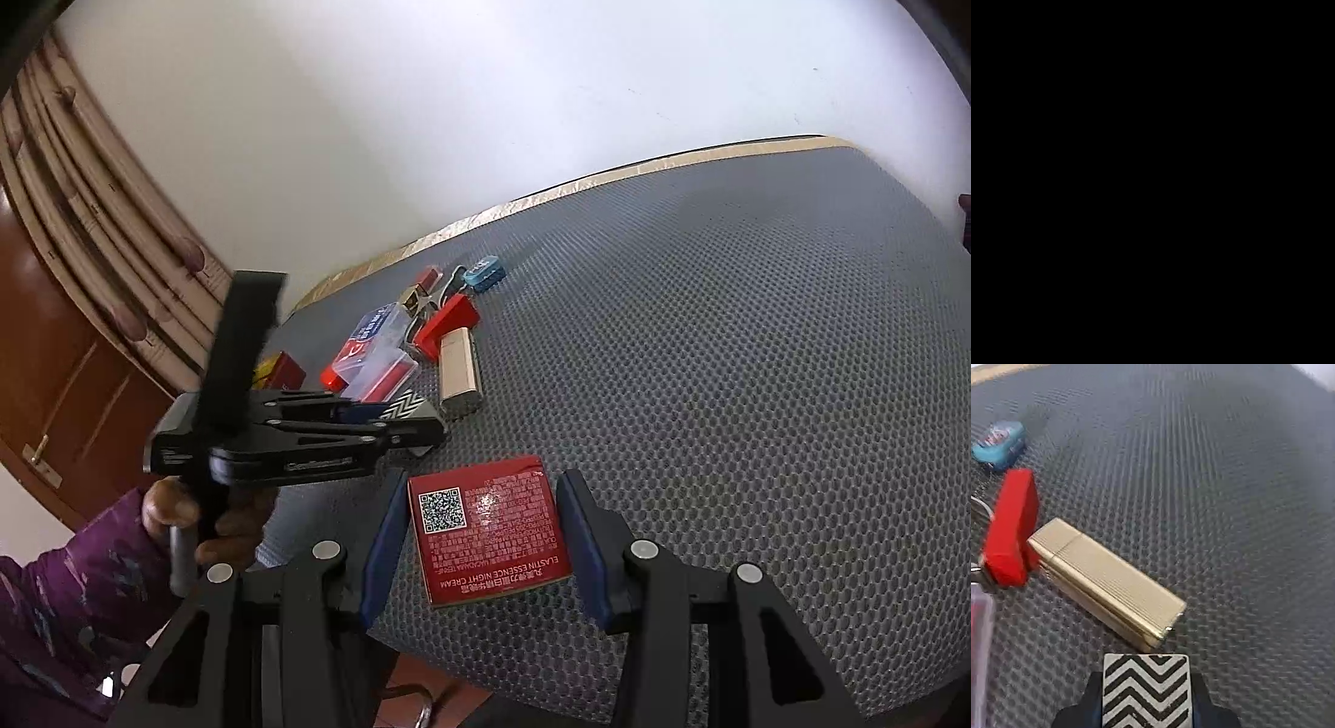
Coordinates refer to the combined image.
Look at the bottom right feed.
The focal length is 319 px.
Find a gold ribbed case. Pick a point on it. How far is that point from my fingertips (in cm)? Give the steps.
Where the fingertips would meet: pixel (1145, 676), depth ≈ 13.1 cm
Gold ribbed case: pixel (1107, 583), depth ≈ 14.8 cm
Ahead = object depth - fingertip depth = 14.8 - 13.1 = 1.7 cm
Right of the fingertips ≈ -1.8 cm
Down from the fingertips ≈ -3.9 cm
Distance = √(ahead² + right² + down²) = √(1.7² + (-1.8)² + (-3.9)²) = 4.6 cm
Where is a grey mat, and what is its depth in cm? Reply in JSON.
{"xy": [1228, 472], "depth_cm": 22.6}
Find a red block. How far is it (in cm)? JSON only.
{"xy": [1011, 529], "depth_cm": 14.6}
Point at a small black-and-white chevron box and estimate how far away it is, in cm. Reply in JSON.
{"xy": [1147, 700], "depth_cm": 10.3}
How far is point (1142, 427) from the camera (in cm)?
24.0
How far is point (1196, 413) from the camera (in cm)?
26.3
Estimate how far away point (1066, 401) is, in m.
0.25
